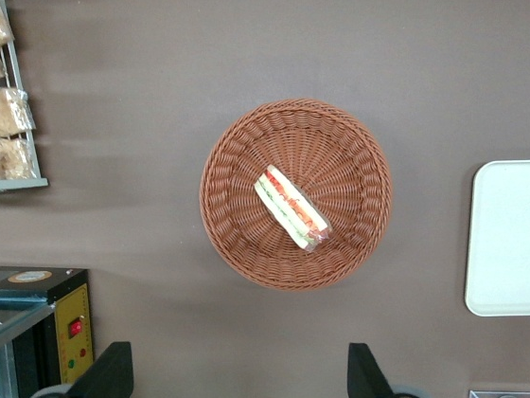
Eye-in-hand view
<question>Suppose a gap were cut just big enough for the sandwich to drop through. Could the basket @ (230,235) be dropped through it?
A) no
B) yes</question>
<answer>A) no</answer>
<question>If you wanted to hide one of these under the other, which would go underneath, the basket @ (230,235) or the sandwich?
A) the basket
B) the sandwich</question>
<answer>B) the sandwich</answer>
